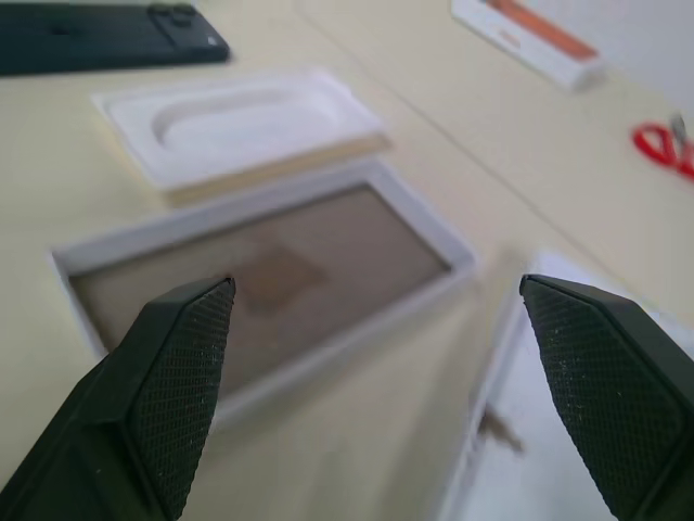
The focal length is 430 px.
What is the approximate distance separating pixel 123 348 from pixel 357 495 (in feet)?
0.416

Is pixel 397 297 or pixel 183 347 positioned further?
pixel 397 297

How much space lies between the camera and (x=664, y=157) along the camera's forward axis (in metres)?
0.428

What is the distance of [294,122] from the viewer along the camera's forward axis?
0.302 m

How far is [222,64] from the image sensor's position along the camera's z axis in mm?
332

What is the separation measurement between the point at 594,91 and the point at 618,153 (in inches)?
5.18

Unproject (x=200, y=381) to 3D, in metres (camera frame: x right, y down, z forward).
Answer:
(-0.026, 0.022, 0.078)

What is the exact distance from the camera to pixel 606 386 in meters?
0.071

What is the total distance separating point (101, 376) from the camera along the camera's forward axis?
6.0 cm

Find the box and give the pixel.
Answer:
[270, 270]

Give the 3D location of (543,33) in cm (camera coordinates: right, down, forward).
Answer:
(23.6, -26.5, 49.4)

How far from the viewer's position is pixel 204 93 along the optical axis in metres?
0.292

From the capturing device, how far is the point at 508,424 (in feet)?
0.639

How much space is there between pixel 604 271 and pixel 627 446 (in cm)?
26.4

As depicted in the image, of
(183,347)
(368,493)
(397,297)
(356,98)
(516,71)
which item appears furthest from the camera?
(516,71)

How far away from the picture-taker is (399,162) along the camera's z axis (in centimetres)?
30.3

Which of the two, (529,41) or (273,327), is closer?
(273,327)

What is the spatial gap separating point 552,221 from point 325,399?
8.88 inches
